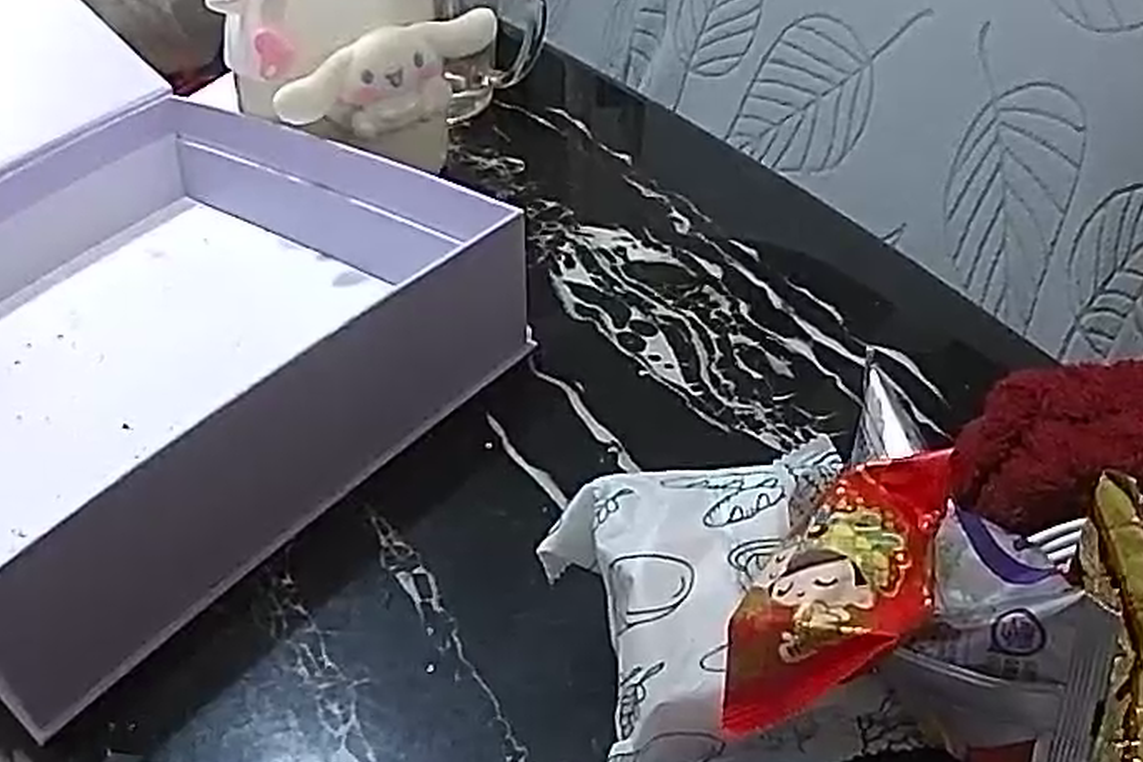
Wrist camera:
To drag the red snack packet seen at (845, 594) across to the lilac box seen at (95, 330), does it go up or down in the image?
up
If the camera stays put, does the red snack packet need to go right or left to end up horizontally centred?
left
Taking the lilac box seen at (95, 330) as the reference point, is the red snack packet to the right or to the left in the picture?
right
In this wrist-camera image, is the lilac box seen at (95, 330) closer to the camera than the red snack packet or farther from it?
farther
